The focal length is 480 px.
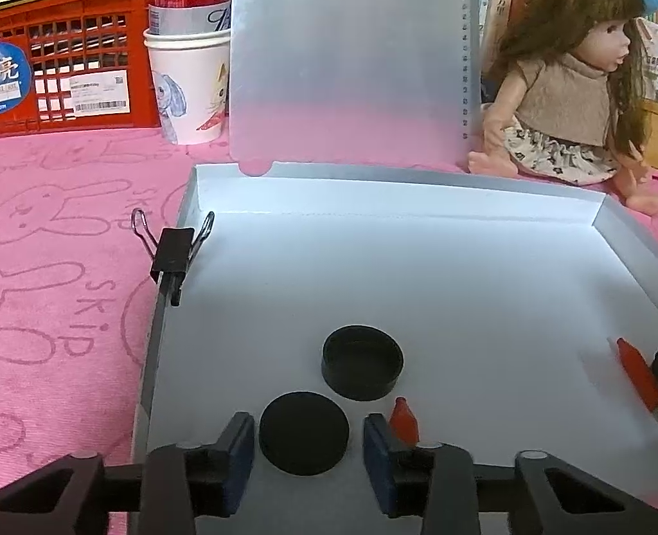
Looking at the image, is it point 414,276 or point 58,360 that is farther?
point 414,276

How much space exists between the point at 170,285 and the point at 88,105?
310 millimetres

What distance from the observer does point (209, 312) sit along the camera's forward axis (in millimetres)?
219

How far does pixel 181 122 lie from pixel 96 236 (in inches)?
5.98

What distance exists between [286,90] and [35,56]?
255mm

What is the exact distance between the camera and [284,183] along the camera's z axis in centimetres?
29.1

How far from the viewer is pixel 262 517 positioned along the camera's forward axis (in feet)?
0.480

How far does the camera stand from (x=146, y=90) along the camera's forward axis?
0.403 m

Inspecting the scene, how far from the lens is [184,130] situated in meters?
0.383

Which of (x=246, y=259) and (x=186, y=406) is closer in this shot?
(x=186, y=406)

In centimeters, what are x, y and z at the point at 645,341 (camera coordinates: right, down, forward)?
(19.0, 4.0, 24.0)

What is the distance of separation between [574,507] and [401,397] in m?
0.121

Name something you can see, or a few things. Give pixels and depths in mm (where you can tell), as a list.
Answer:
- translucent clipboard (347, 32): 376 mm
- paper cup (188, 87): 358 mm
- black binder clip (173, 254): 203 mm
- shallow white box (636, 238): 292 mm
- flat black disc (305, 434): 169 mm
- short red crayon (405, 421)

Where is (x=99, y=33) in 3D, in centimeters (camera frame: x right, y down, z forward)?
(-20.7, -22.0, 36.8)

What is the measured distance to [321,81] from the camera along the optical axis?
0.379 m

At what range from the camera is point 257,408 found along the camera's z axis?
181 mm

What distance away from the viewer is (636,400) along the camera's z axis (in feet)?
0.664

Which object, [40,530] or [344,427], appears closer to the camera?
[40,530]
